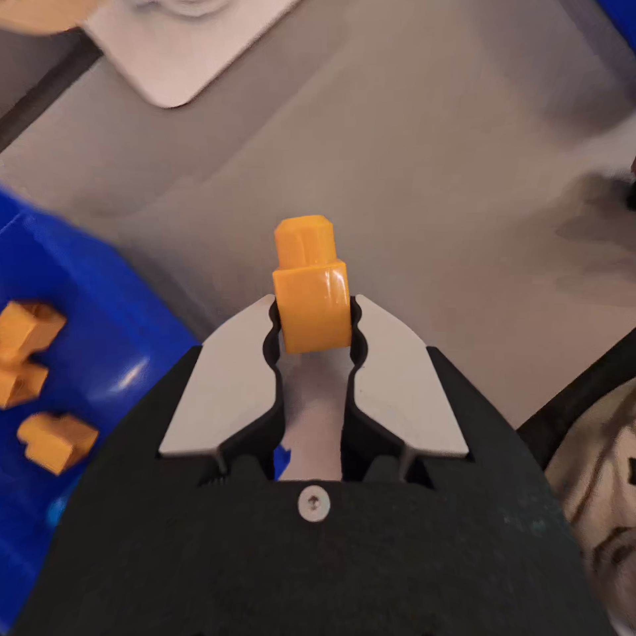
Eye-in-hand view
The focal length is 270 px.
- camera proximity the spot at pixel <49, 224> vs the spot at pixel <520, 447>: The spot at pixel <520, 447>.
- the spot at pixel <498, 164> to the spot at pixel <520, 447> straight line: 31.5 cm.
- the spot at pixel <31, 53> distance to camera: 27.2 cm.
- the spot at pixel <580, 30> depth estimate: 26.9 cm.
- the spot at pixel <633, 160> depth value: 27.2 cm.
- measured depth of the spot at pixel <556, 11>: 26.9 cm.
